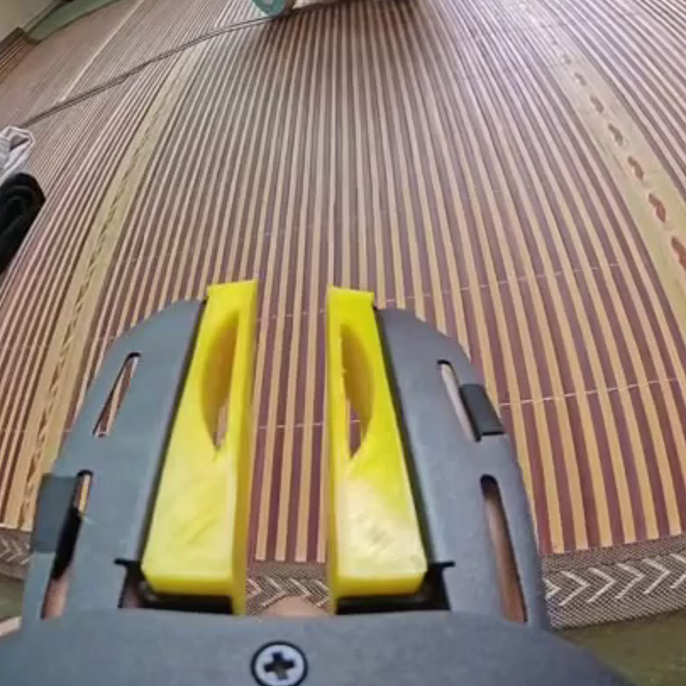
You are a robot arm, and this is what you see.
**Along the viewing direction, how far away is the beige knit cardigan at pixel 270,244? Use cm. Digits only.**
not in view

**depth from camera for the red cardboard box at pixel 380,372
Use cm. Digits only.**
not found

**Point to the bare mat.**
425,163

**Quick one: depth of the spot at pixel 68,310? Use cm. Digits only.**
39

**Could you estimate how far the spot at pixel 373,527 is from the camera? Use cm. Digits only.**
7

